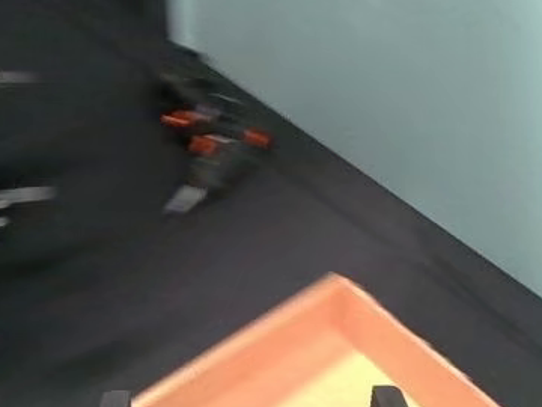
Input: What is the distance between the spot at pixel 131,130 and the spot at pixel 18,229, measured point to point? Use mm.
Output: 140 mm
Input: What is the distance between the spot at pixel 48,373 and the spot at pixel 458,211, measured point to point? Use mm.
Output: 599 mm
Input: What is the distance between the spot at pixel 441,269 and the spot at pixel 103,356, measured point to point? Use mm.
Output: 234 mm
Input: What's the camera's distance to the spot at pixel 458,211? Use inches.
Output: 31.0 in
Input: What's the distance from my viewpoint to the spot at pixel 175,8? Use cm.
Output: 103.1 cm
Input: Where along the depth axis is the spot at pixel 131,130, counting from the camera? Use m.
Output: 0.492 m
